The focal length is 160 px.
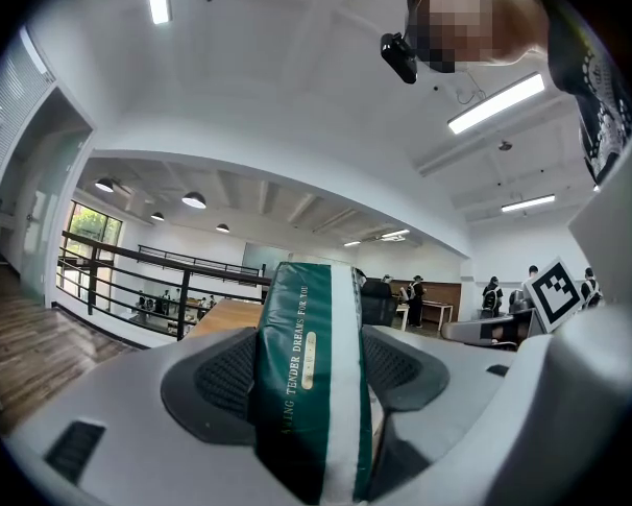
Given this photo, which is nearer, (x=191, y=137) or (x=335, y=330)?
(x=335, y=330)

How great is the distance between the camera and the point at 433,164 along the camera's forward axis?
2.400 metres

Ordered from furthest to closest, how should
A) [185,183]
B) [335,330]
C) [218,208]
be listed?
[218,208], [185,183], [335,330]

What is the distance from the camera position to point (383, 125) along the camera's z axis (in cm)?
209.8

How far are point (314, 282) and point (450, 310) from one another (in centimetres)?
585.7

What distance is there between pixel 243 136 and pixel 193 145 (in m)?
0.588

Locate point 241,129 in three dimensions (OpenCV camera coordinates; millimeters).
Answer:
(-883, -1490, 1486)

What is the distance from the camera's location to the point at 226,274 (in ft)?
4.467

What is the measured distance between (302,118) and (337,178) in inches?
41.62

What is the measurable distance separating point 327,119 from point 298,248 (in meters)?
5.252

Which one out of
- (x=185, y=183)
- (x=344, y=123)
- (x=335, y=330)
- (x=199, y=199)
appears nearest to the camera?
(x=335, y=330)

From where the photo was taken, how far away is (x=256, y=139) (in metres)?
1.545

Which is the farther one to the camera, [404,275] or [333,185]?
[404,275]

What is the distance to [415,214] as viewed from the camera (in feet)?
8.102

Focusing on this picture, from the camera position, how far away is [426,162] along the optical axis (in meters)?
2.573

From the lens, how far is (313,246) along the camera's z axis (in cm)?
702.5

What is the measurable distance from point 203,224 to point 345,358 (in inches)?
272.74

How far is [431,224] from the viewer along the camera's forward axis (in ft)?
8.641

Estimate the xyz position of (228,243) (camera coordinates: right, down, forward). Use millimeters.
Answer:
(-3507, -379, 5813)

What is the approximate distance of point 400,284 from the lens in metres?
5.183

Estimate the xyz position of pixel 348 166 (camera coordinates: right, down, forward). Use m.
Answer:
(0.467, -1.211, 2.020)

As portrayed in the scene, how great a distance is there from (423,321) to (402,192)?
14.461 feet
